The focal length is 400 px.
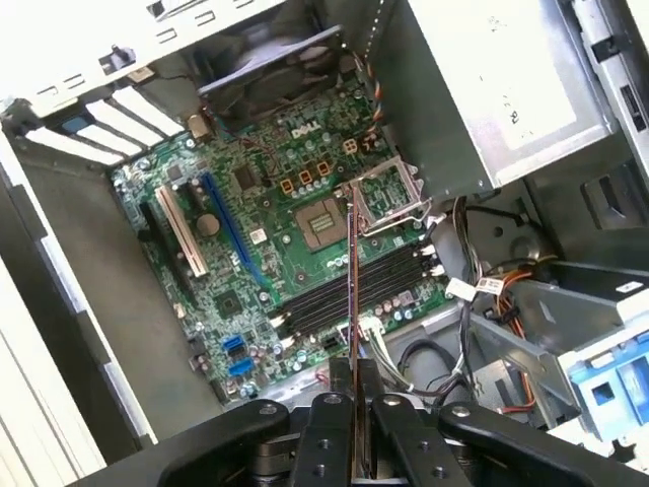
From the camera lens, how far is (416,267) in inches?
14.48

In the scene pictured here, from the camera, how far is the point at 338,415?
0.106m

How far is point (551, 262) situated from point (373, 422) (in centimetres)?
30.6

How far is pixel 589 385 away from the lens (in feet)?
0.736

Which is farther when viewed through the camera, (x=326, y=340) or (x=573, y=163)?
(x=326, y=340)

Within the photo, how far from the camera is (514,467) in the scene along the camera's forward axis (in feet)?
0.297

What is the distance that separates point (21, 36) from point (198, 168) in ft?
0.673

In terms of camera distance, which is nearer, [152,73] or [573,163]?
[152,73]

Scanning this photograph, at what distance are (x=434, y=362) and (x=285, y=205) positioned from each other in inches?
8.24

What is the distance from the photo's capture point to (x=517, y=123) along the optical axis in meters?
0.228

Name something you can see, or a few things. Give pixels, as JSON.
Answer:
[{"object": "ram", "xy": [353, 294]}]

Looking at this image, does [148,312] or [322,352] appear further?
[322,352]

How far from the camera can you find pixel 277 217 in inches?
14.52

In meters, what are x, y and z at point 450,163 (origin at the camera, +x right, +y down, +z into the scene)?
(0.086, -0.057, 0.273)

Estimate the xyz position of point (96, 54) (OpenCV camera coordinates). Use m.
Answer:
(-0.118, -0.100, 0.205)

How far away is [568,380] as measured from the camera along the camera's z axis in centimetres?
23.3

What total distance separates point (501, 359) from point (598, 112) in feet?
0.668

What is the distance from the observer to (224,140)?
0.364 meters
